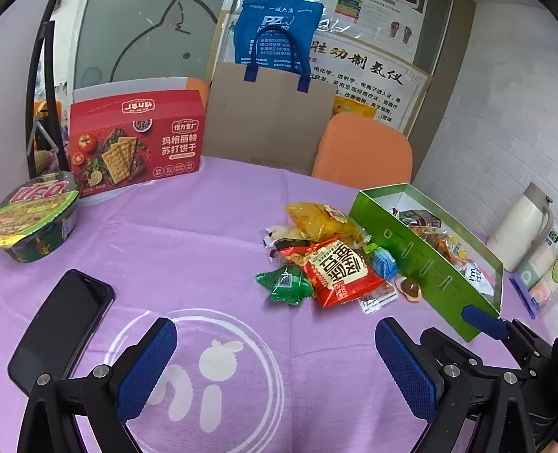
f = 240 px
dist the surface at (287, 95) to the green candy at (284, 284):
71 cm
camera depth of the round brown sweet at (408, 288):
29 cm
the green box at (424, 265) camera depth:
29 cm
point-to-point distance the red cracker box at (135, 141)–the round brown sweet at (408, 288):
46 cm
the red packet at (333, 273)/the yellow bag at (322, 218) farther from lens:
the yellow bag
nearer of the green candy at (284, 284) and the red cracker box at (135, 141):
the green candy
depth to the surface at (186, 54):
84 cm
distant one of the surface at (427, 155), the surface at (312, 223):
the surface at (427, 155)
